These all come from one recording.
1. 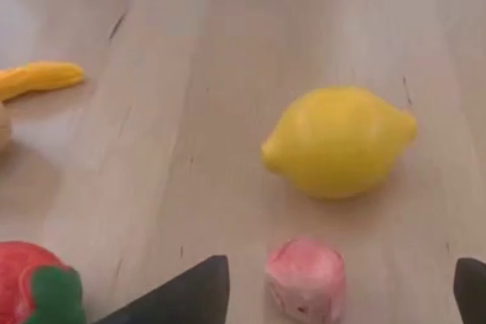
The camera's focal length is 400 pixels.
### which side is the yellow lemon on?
right

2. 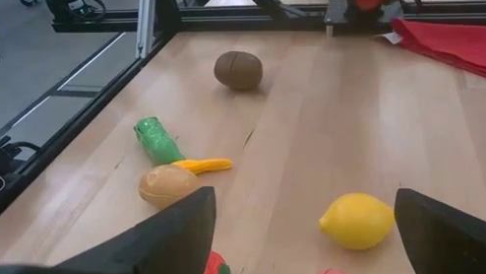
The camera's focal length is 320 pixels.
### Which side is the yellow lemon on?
right

